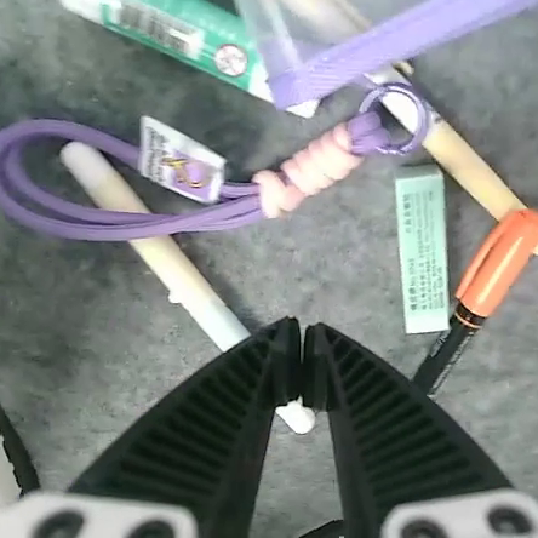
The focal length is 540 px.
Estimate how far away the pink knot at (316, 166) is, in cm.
18.7
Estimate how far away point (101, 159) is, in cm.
19.0
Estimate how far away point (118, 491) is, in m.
0.071
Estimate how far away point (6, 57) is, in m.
0.184
